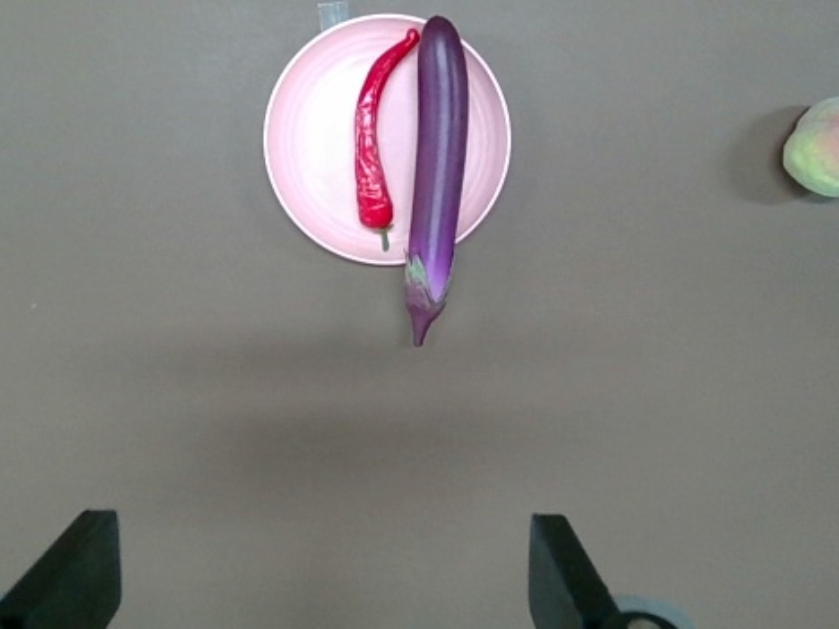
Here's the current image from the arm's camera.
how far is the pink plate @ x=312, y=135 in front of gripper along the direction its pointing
41.1 centimeters
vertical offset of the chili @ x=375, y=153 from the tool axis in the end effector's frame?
Up: 11.7 centimeters
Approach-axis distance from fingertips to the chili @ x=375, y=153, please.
39.9 centimeters
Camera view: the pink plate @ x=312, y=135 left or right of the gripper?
Left
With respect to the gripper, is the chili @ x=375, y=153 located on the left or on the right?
Right
